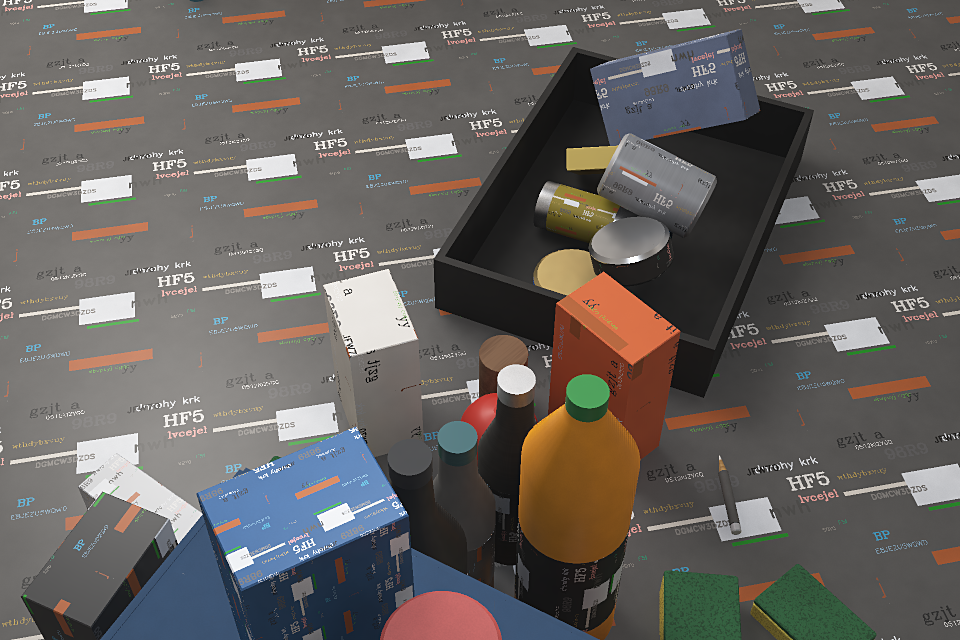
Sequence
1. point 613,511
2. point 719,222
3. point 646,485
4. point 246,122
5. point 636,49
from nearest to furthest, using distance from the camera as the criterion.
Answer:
point 613,511
point 646,485
point 719,222
point 246,122
point 636,49

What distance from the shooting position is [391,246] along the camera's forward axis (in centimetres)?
138.2

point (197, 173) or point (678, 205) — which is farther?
point (197, 173)

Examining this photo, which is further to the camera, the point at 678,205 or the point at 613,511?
the point at 678,205

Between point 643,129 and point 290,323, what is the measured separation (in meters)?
0.444

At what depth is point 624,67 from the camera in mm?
1352

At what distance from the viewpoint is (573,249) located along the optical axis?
132.7 centimetres

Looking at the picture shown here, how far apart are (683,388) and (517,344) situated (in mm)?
184

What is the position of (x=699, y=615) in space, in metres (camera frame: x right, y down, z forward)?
(0.186, 0.250, 1.040)

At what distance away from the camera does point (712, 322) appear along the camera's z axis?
130.4cm

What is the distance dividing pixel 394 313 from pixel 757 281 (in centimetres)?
45.5

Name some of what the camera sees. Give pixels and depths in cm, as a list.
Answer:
- can [632,250]: 125.3 cm

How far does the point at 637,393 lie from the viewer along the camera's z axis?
1088 millimetres

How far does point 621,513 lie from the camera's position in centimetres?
90.7

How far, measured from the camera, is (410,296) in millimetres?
1332

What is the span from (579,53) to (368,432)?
595 mm

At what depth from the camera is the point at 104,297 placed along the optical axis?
132.9 centimetres

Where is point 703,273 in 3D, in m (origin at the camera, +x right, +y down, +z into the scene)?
(0.246, -0.051, 1.352)
